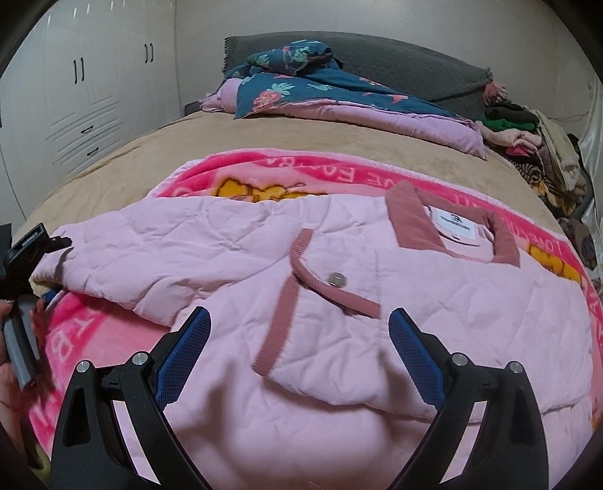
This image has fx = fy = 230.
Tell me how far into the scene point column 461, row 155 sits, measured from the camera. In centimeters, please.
approximately 73.8 cm

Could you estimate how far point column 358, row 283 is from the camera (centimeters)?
approximately 17.2 cm

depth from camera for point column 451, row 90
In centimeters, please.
approximately 112.2 cm

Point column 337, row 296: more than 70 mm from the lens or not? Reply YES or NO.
YES

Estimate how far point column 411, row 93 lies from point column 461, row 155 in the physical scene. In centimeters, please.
approximately 88.9 cm

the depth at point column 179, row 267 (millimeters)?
approximately 193 mm

